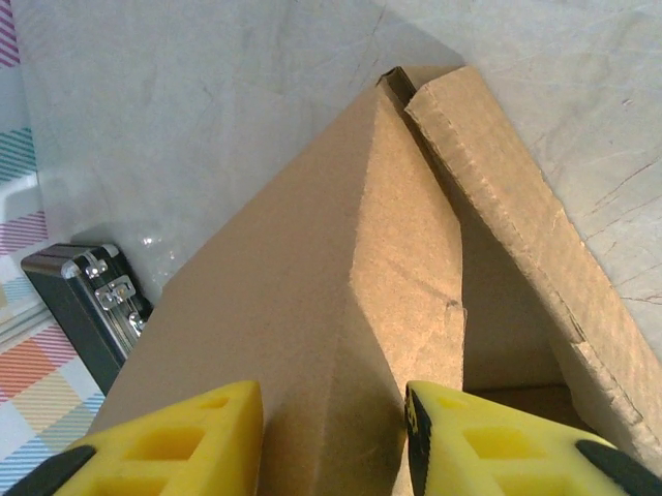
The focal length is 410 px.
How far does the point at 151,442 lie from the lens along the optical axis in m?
0.070

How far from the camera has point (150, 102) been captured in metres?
0.305

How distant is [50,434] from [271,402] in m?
0.887

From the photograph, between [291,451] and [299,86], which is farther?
[299,86]

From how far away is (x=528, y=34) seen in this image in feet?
0.474

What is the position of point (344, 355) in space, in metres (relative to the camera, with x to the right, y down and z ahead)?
(0.004, 0.025, 0.094)

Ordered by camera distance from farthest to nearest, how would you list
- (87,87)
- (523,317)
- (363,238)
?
(87,87), (523,317), (363,238)

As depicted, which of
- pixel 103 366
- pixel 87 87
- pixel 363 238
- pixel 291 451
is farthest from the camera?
pixel 103 366

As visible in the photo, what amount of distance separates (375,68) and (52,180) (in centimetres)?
50.1

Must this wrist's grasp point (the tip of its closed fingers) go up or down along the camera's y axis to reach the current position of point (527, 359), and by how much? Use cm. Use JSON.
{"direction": "down", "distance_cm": 2.1}

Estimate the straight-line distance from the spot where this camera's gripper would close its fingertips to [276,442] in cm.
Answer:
1.8

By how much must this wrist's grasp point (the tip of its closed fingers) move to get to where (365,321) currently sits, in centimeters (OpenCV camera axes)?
(0.8, -1.7, 0.9)

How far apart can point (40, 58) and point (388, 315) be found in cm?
44.0

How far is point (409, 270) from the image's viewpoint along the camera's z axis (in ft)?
0.386

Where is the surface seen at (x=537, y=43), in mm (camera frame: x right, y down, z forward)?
(76, -74, 144)

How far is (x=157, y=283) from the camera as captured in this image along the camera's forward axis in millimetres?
466

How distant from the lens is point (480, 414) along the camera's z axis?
73 mm

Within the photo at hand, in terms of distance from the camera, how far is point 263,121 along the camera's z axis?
9.60 inches

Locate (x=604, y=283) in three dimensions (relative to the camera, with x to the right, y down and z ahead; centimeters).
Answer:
(11.2, 1.4, 16.2)

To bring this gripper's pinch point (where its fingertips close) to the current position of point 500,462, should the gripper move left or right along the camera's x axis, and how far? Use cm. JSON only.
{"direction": "right", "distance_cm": 2.4}

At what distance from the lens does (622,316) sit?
0.162m

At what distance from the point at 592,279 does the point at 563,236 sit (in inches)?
0.83

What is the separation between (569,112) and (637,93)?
2.0 centimetres

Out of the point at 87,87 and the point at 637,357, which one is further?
the point at 87,87

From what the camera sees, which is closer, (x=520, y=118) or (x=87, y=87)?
(x=520, y=118)

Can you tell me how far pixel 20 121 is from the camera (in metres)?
0.466
